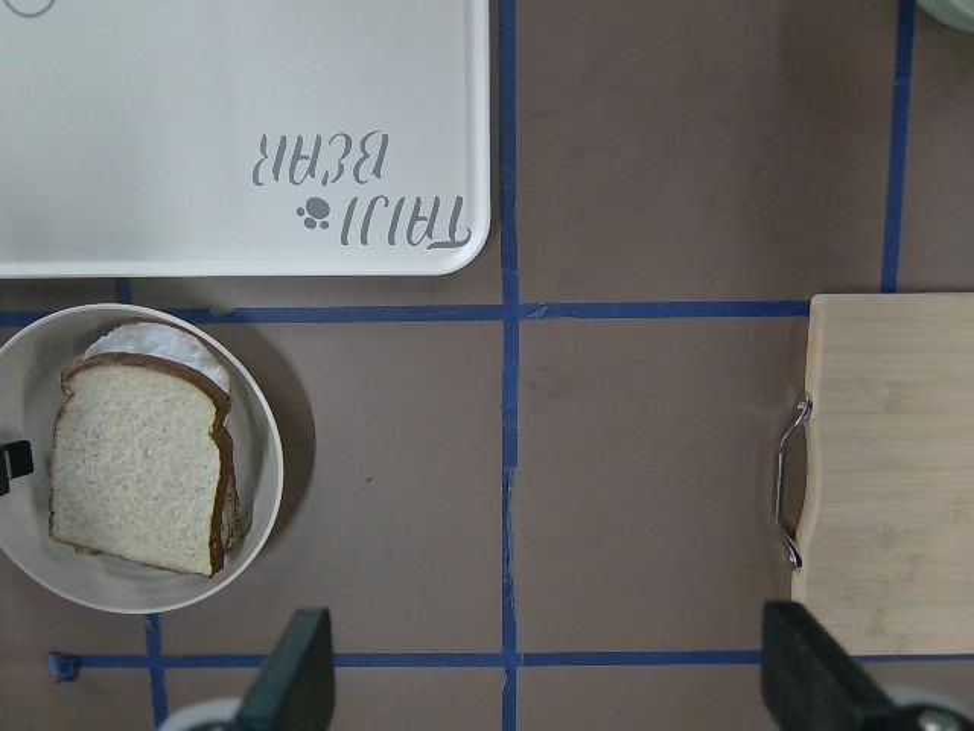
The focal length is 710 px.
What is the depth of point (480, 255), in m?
0.441
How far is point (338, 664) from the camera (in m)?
0.487
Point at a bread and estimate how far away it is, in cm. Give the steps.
Position in the image: (143, 491)
Endpoints: (55, 446), (233, 472)
Apparent span = sqrt((233 - 55)^2 + (472 - 446)^2) = 180 px
True span ≈ 10.5 cm
Depth = focal length * true span / apparent span = 710 * 10.5 / 180 = 41.4 cm
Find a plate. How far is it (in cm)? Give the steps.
Position in the image: (99, 582)
Endpoints: (141, 308), (141, 612)
Apparent span = 612 - 308 = 304 px
True span ≈ 19.7 cm
Depth = focal length * true span / apparent span = 710 * 19.7 / 304 = 46.0 cm
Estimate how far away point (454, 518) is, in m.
0.469
